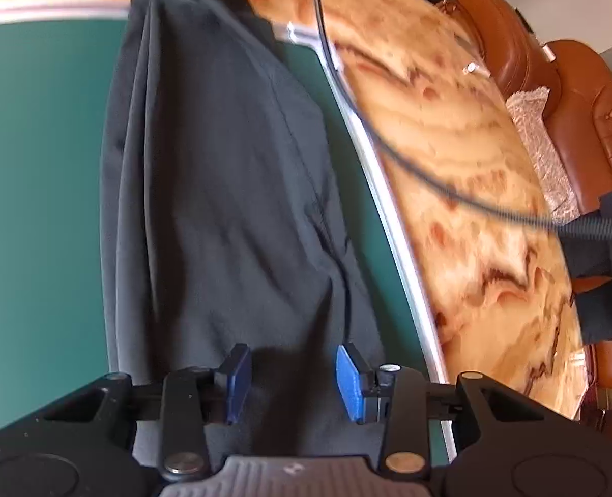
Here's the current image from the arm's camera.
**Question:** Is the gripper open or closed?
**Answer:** It is open.

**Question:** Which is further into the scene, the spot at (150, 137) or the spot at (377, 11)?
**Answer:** spot at (377, 11)

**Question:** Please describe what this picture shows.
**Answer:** A gripper with blue-tipped fingers is positioned above a dark cloth lying on a green board, which rests on a glossy, marbled tan and brown table beside brown leather seating.

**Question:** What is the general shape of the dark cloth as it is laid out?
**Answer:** Long and roughly rectangular

